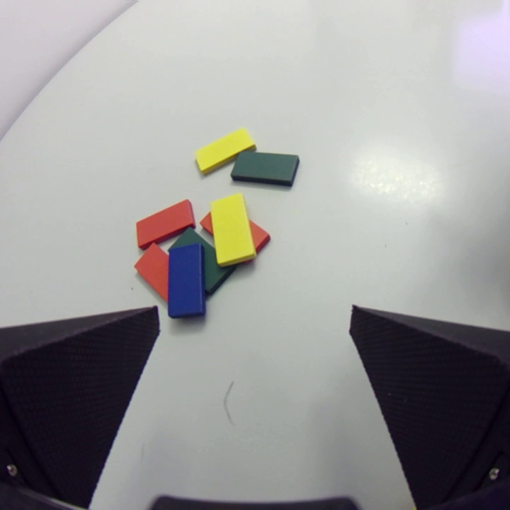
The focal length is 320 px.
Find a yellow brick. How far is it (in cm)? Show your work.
Position in the image: (224, 148)
Opposite edges: (197, 164), (251, 137)
Apparent span = √((251 - 197)² + (164 - 137)²) = 60 px
Real span ≈ 4.2 cm
Distance = focal length · real span / apparent span = 320 · 4.2 / 60 = 22.4 cm
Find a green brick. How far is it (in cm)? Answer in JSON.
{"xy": [264, 168], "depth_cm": 20.4}
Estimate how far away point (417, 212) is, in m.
0.167
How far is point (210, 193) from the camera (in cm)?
21.4
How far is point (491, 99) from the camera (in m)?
0.186
